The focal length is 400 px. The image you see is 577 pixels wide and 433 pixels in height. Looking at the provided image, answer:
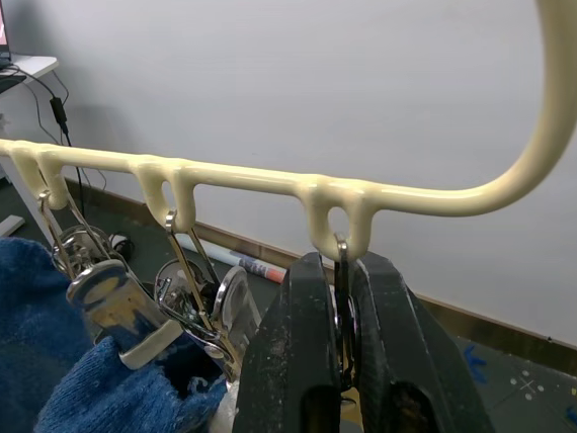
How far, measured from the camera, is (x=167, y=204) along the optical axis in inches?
4.54

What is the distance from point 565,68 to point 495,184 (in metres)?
0.024

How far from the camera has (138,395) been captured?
0.113 metres

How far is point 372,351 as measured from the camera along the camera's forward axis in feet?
0.226

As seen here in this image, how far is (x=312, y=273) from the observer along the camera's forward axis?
0.276ft

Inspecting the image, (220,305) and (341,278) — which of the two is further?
(220,305)

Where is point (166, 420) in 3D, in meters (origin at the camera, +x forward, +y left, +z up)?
(0.110, 0.034, -0.057)

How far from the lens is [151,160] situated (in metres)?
0.102

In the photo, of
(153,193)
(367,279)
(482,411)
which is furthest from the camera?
(153,193)

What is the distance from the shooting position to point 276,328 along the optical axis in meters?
0.069

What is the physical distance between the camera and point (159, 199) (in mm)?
111

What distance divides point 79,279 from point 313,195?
80 millimetres

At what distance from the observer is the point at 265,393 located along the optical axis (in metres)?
0.060

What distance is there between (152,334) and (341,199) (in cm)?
7.6

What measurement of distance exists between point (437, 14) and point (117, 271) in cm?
71.7

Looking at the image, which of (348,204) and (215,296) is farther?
(215,296)

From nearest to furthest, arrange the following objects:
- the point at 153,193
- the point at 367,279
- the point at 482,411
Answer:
1. the point at 482,411
2. the point at 367,279
3. the point at 153,193

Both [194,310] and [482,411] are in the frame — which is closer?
[482,411]

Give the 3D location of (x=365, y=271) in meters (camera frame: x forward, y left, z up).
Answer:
(0.084, -0.017, -0.012)

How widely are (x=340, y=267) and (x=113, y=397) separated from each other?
0.247 ft

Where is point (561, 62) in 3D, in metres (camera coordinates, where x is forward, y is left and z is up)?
(0.070, -0.050, 0.028)

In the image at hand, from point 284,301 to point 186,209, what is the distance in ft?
0.145

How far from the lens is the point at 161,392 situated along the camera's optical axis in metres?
0.115
